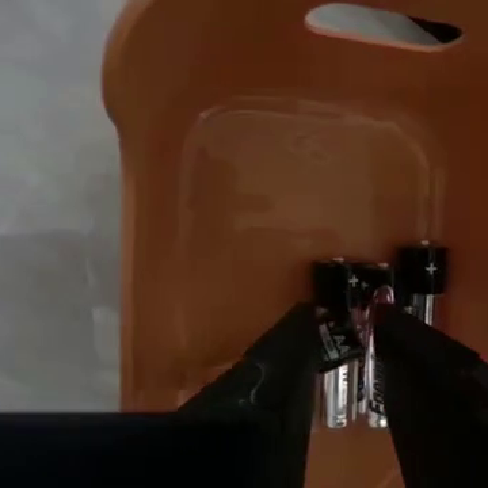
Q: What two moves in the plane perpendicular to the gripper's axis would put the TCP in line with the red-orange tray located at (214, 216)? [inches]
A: 1.3 inches to the left and 0.8 inches up
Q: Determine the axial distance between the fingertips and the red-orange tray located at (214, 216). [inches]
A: 0.7 inches
